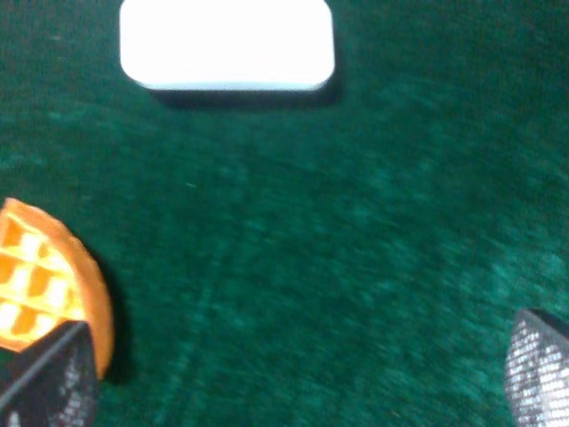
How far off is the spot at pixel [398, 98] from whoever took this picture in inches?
14.8 in
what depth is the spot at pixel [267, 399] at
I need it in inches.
13.3 in
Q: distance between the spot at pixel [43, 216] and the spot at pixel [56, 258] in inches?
1.3 in
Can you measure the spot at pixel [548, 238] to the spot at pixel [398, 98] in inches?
5.4 in
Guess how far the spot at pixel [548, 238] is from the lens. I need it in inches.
14.2 in
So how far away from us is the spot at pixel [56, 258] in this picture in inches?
12.4 in
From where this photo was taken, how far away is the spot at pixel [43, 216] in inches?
13.1 in
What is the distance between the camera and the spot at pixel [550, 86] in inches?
15.0 in
